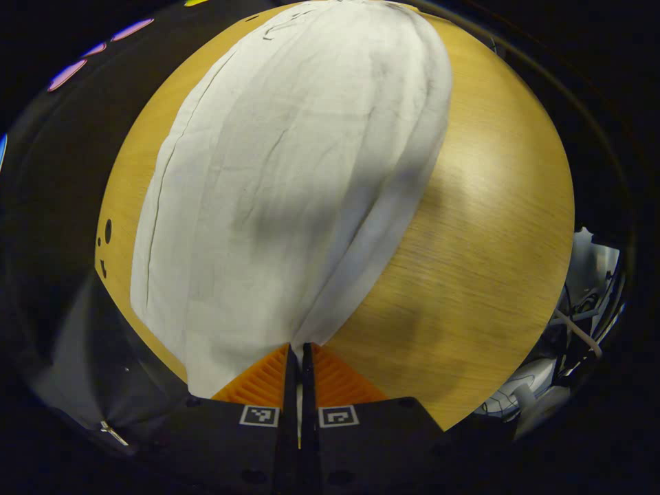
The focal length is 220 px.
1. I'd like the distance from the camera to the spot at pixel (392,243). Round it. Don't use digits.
thirteen centimetres
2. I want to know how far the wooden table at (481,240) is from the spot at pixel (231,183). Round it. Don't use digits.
eighteen centimetres
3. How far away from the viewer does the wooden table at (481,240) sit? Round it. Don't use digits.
eleven centimetres
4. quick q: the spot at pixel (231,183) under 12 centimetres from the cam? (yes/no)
no
